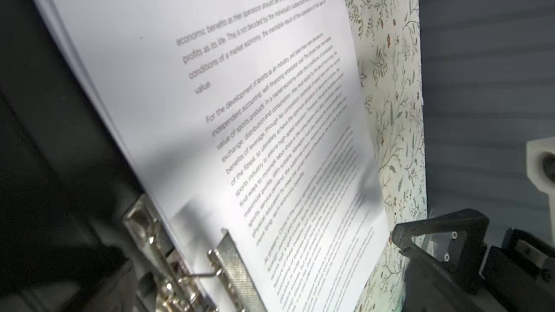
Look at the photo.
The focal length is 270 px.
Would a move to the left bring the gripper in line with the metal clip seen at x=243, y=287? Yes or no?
Yes.
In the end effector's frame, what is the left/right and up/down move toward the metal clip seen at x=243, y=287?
Left: 1.2 cm and down: 4.9 cm.
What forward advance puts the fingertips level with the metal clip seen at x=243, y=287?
2.8 cm.
